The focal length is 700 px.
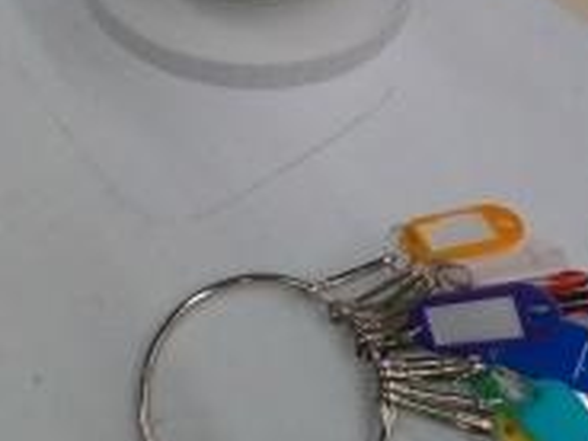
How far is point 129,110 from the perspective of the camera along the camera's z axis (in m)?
0.298

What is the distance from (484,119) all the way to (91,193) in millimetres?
173

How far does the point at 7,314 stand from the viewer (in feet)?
0.790

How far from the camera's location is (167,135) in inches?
11.56

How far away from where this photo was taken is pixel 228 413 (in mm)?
234

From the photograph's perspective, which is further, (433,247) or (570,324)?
(433,247)

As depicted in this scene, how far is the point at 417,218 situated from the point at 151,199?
105 millimetres

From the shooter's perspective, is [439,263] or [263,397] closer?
[263,397]

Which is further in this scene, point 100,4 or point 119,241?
point 100,4

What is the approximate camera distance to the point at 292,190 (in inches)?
11.24

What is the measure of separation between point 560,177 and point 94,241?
0.631 ft

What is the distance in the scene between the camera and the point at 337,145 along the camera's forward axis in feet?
0.988

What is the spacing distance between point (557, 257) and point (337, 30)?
0.438 feet

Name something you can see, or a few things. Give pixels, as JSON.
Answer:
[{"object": "key ring", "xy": [263, 401]}]

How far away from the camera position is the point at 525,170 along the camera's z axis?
30.5 centimetres

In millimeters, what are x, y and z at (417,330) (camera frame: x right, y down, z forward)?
(40, 37, 246)

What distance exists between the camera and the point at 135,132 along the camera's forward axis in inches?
11.50

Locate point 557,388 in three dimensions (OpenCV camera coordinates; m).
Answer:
(0.082, 0.053, 0.239)
